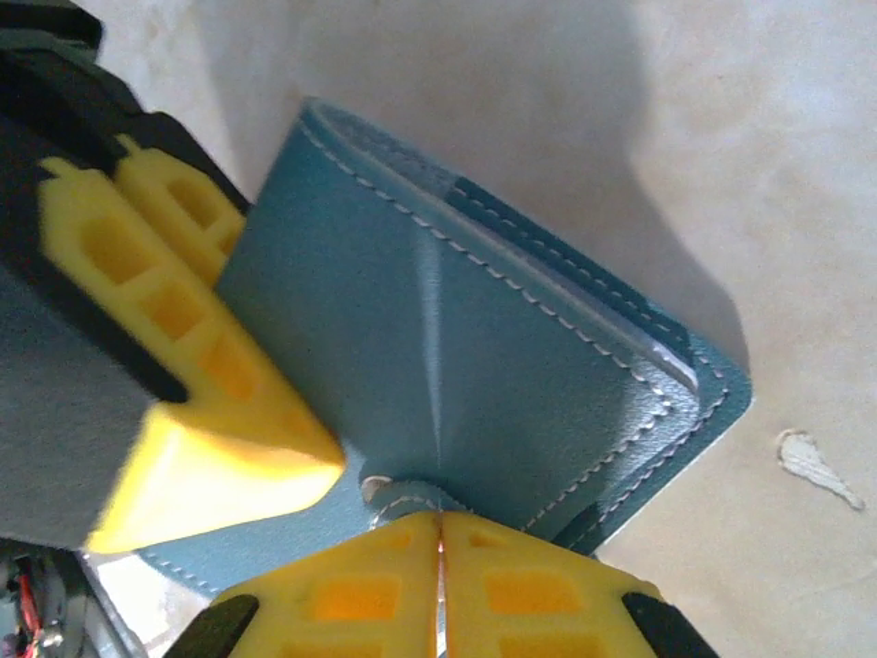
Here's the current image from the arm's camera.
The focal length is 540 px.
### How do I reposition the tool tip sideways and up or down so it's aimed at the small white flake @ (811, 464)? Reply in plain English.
Move 5.3 centimetres right and 2.2 centimetres up.

